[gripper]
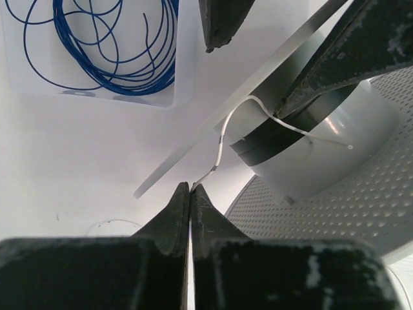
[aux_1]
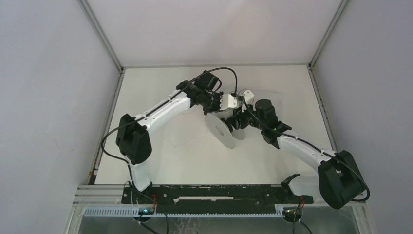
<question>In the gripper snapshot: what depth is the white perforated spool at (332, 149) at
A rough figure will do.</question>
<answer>Close to 14 centimeters.</answer>
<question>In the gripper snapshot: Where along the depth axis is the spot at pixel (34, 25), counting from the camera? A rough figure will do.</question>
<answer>I'd say 29 centimeters.</answer>
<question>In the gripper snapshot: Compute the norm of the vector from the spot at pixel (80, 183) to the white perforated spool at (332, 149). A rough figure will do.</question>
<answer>Roughly 30 centimeters in a straight line.</answer>
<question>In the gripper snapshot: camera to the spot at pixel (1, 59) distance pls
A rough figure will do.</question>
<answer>32 centimeters or so.</answer>
